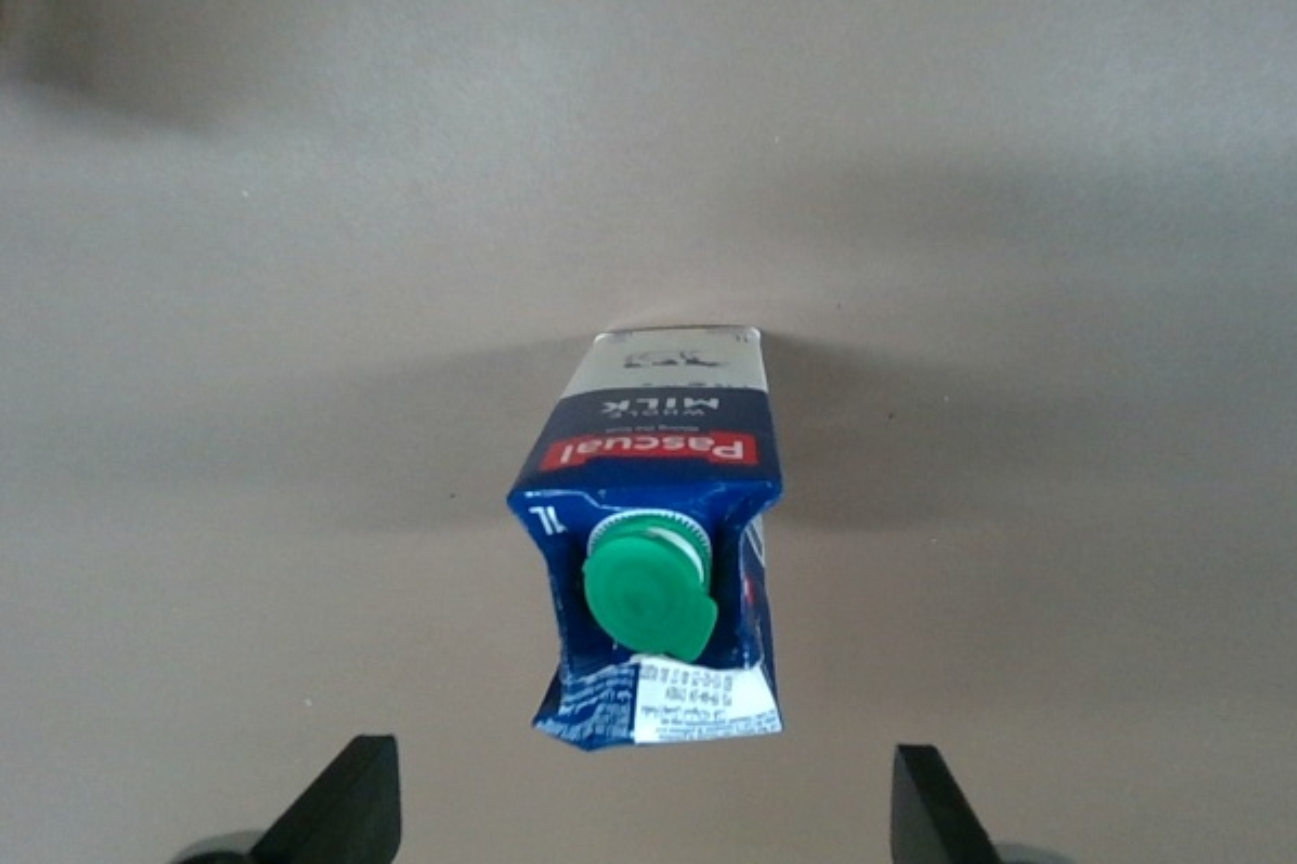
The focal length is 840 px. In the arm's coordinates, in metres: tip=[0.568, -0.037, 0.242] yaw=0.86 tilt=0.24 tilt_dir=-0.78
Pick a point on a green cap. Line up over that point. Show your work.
Green cap: at (646, 572)
Spot straight below the gripper: (661, 658)
Gap right in the image: about -0.003 m
Gap up in the image: about 0.025 m
Image right, in the arm's axes = (cos(yaw), sin(yaw)) = (cos(0.86), sin(0.86)) = (0.652, 0.758)
Image up, in the arm's axes = (-sin(yaw), cos(yaw)) = (-0.758, 0.652)
Move = gap right * image right + gap up * image up = -0.003 * (0.652, 0.758) + 0.025 * (-0.758, 0.652) = (-0.021, 0.014) m
New position = tip + move = (0.568, -0.037) + (-0.021, 0.014) = (0.547, -0.023) m
Distance to move = sqrt((-0.021)^2 + 0.014^2) = 0.025 m
Lined up before moving (within 0.02 m)? 0.025 >= 0.02, so no
